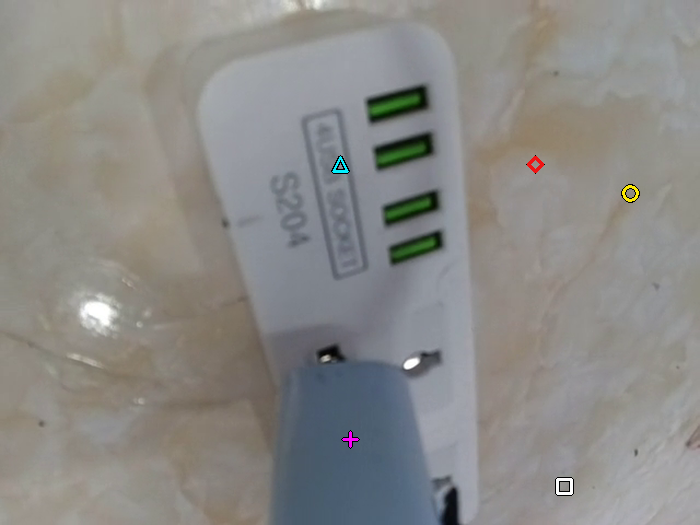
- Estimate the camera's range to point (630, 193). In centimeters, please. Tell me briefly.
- 17.4 cm.
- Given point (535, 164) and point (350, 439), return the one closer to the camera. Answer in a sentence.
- That's point (350, 439).
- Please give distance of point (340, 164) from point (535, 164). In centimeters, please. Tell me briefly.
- roughly 7.7 cm
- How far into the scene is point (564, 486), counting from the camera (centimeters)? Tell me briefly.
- Looks like 24.9 cm.
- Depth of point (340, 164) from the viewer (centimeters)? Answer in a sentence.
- It's 10.2 cm away.
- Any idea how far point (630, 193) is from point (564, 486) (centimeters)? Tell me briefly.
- approx 15.2 cm
